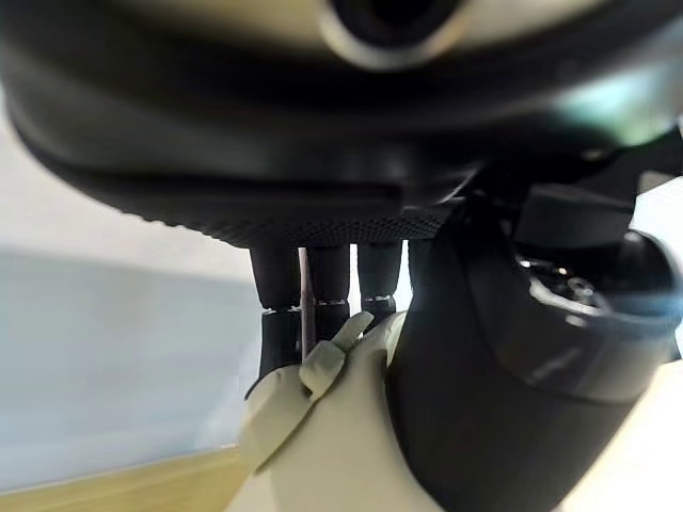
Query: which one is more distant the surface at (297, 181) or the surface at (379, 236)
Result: The surface at (379, 236)
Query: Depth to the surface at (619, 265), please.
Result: 62 millimeters
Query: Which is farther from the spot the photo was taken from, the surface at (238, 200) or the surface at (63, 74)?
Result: The surface at (238, 200)
